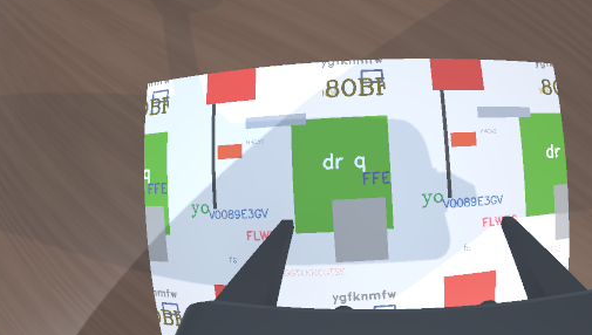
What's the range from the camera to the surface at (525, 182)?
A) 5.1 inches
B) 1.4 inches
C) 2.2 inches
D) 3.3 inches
A) 5.1 inches

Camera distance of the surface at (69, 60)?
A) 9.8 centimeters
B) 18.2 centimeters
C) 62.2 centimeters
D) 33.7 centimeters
B) 18.2 centimeters

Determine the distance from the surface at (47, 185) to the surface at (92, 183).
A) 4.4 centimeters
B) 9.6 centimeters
A) 4.4 centimeters

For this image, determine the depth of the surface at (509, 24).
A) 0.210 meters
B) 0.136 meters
B) 0.136 meters

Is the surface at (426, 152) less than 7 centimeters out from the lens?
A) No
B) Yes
A) No

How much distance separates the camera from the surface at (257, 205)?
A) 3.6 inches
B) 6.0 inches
B) 6.0 inches

